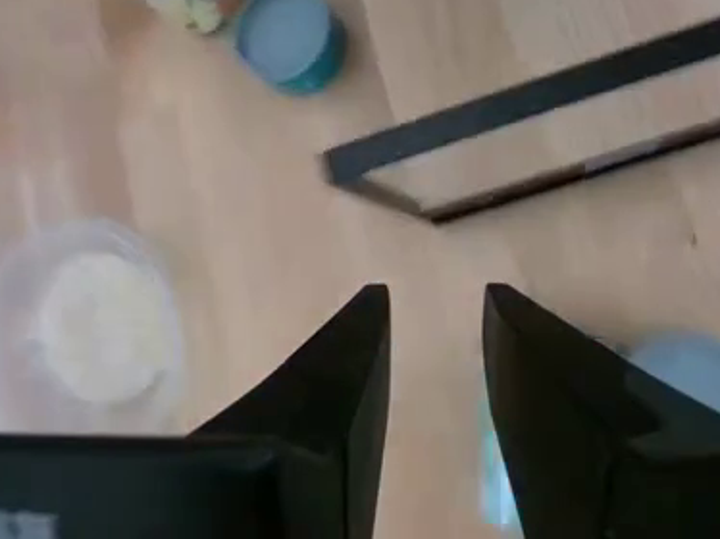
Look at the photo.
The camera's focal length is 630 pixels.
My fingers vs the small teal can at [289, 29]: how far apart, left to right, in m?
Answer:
left by 0.064 meters
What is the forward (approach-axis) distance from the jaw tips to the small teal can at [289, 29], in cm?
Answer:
roughly 30.1 centimeters
